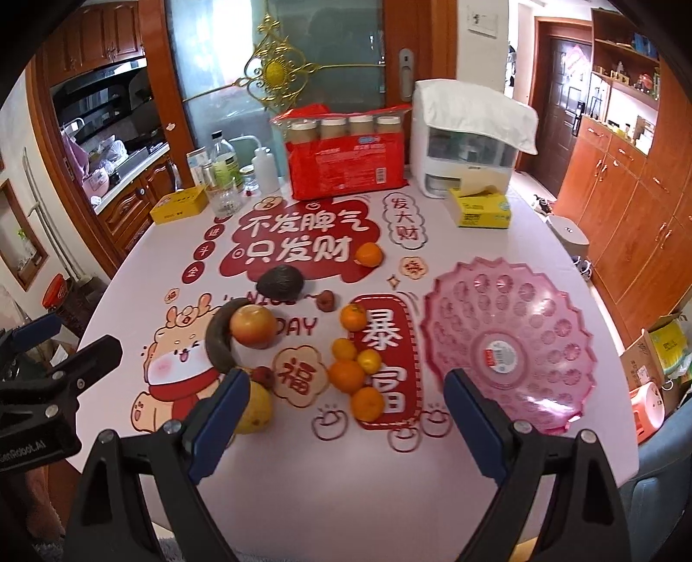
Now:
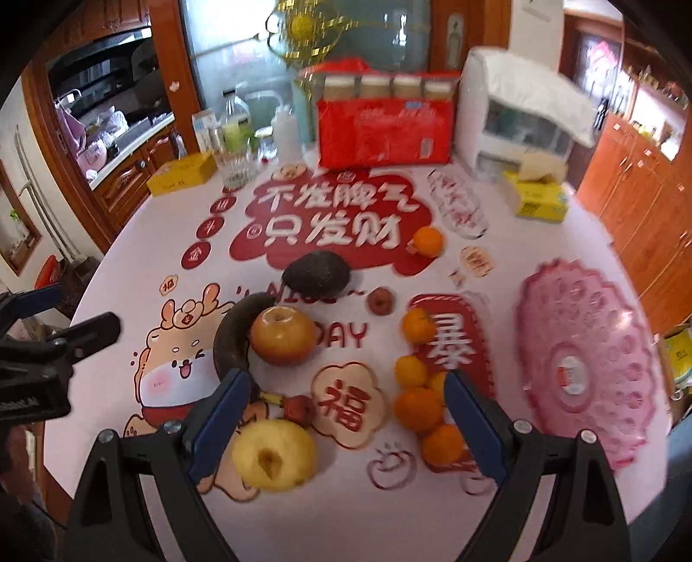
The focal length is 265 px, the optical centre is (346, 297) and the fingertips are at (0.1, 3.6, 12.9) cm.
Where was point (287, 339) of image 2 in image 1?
[254, 326]
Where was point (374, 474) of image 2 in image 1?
[316, 428]
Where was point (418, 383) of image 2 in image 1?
[348, 358]
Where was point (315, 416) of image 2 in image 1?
[275, 383]
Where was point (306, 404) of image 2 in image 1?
[267, 373]
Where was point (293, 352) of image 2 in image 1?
[259, 337]
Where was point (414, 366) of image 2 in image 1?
[345, 345]
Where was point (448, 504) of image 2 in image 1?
[377, 456]
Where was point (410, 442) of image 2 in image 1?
[344, 404]
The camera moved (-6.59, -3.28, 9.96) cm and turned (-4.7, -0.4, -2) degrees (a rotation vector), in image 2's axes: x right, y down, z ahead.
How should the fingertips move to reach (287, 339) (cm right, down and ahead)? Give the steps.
Match in image 1: (254, 326)
Lens distortion: small
With the camera's turn undone = (254, 326) rotated by (4.7, 0.4, 2) degrees = (256, 301)
Shift in y = 301 - 339 = -38 px
Pixels from centre = 301 - 297 = 4 px
Depth = (focal length * move down - pixels from centre * move ahead) / shift = (265 * (-3.28) - 4 * 9.96) / (-38) = (-869.2 - 39.84) / (-38) = -909.04 / (-38) = 23.9 cm
Right of the camera ≈ -5.5 cm
Down from the camera ≈ 3.8 cm
From the fingertips = (right, down, depth) - fingertips = (-5.5, 3.8, 23.9) - (0.1, 3.6, 12.9) = (-5.6, 0.2, 11.0) cm
Between the fingers? no
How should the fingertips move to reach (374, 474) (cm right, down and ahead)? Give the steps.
Match in image 1: (316, 428)
Lens distortion: too large to triangulate
Depth by eye ≈ 20.8 cm
Right of the camera ≈ 2.6 cm
Down from the camera ≈ 16.7 cm
From the fingertips = (right, down, depth) - fingertips = (2.6, 16.7, 20.8) - (0.1, 3.6, 12.9) = (2.5, 13.1, 7.9) cm
Between the fingers? no
